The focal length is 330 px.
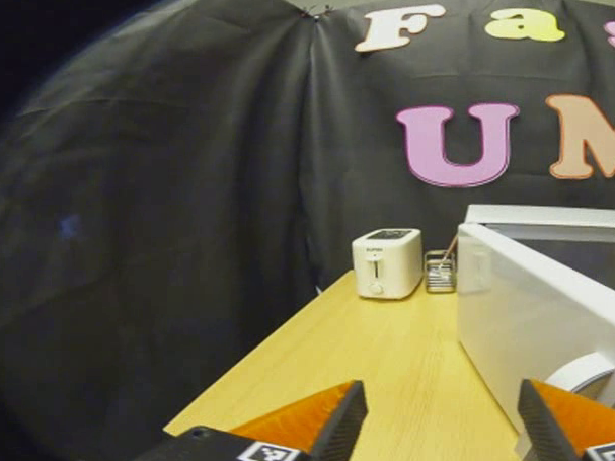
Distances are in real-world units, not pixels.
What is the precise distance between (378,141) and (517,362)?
739mm

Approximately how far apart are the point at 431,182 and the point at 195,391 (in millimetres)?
861

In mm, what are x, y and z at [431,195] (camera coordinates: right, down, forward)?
(318, -111, 802)

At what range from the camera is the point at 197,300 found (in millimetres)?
729

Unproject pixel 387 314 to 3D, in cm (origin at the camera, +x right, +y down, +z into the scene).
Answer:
(15.2, 18.8, 60.1)

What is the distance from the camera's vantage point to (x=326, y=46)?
2.738ft

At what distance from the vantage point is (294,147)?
940 millimetres

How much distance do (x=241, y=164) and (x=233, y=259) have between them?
10.46 inches

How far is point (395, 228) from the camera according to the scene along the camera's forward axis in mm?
867

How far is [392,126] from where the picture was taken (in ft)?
2.66

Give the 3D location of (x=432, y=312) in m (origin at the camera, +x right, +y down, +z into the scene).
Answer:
(0.237, 0.183, 0.575)

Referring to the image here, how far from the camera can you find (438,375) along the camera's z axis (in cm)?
37.1

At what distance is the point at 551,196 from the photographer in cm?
64.6

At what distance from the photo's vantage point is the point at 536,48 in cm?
58.1

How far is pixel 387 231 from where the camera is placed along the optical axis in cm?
79.6

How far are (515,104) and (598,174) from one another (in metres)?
0.31

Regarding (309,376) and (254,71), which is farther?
(254,71)

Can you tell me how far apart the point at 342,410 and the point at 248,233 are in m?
0.77

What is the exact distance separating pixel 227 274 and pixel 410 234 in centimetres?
46.6

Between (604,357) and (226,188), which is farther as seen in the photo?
(226,188)

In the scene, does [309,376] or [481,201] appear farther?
[481,201]

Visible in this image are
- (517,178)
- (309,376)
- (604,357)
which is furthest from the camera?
(517,178)

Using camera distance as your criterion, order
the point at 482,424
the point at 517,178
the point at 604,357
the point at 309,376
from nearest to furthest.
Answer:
1. the point at 604,357
2. the point at 482,424
3. the point at 309,376
4. the point at 517,178
